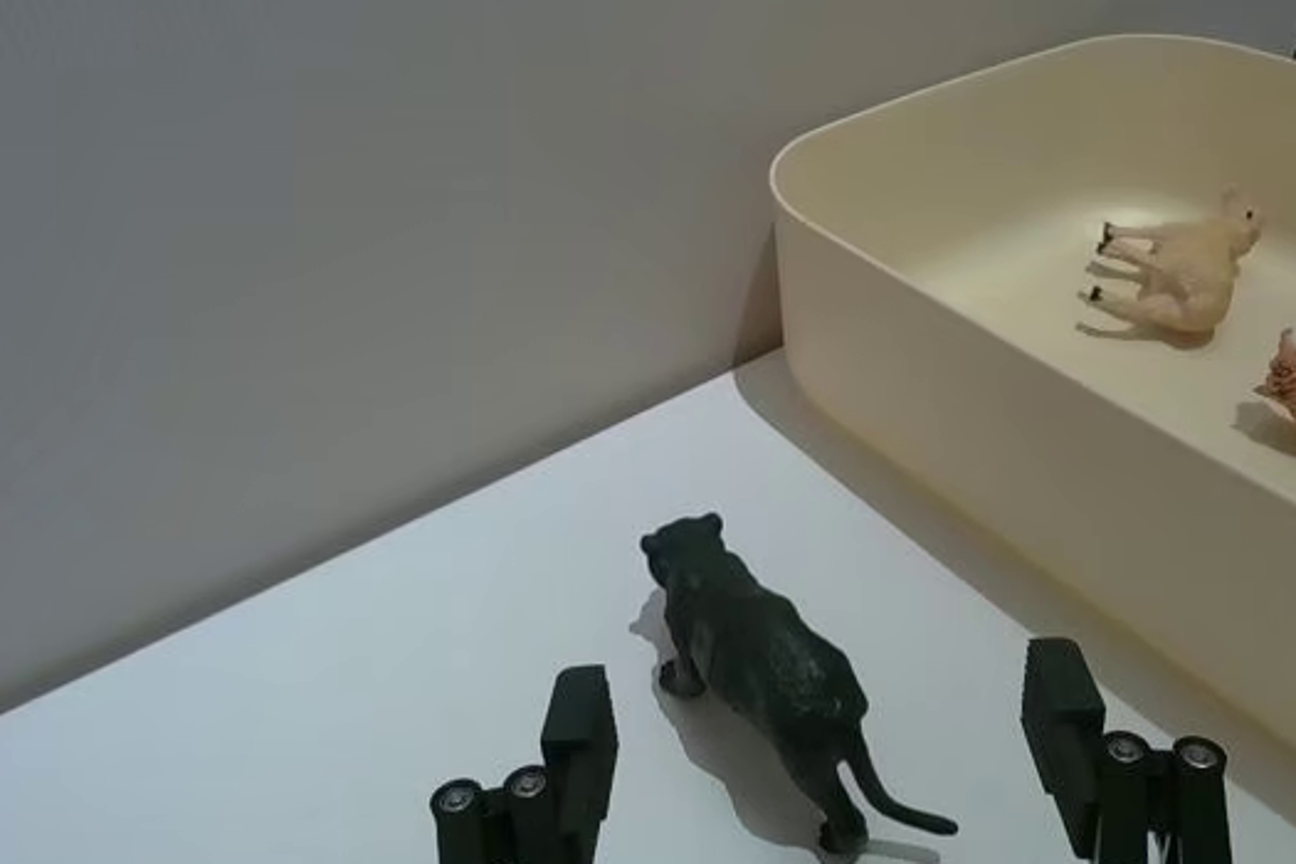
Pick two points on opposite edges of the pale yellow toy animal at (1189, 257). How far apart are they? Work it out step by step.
Physical size ≈ 5.3 cm
Edge pixels: (1103, 229), (1237, 273)
Size in pixels = √((1237 − 1103)² + (273 − 229)²) = 141 px
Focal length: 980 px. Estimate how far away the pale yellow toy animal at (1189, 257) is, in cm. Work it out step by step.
Depth = focal length × physical size ÷ size in pixels = 980 × 5.3 ÷ 141 = 36.8 cm
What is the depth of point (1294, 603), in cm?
21.7
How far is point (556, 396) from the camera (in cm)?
32.1
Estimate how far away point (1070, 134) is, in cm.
41.3
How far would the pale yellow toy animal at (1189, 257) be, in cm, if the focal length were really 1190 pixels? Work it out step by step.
Depth = focal length × physical size ÷ size in pixels = 1190 × 5.3 ÷ 141 = 44.7 cm
